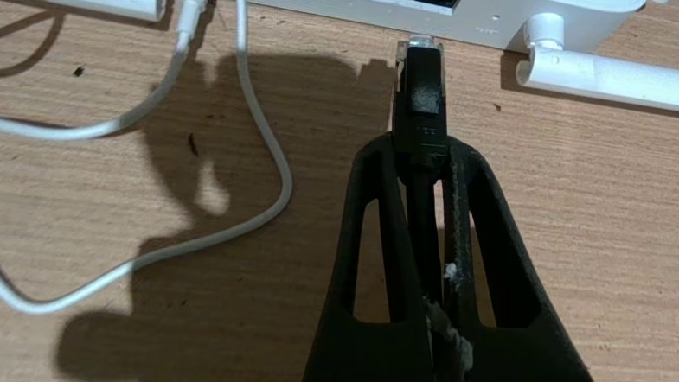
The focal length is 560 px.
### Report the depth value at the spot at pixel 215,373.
159 millimetres

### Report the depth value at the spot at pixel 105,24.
185 millimetres

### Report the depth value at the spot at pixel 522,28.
188 millimetres

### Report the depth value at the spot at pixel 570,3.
172 millimetres

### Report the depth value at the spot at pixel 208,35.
189 millimetres

